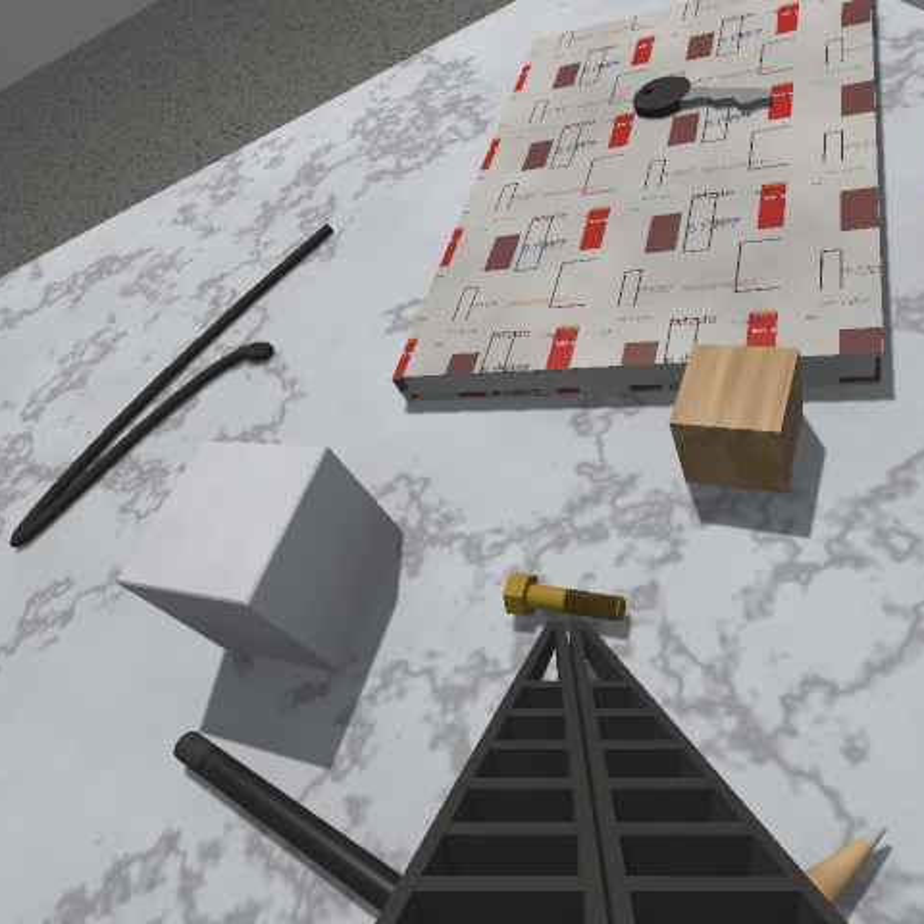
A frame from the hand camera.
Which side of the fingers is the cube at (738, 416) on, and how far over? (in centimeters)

Right: 3.8 centimeters.

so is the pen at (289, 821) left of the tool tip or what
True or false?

True.

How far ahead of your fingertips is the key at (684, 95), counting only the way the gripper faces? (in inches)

5.4 inches.

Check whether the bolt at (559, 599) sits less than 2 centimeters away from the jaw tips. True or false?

True.

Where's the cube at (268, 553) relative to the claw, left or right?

Left.

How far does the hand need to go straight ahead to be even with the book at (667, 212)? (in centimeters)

9.6 centimeters.

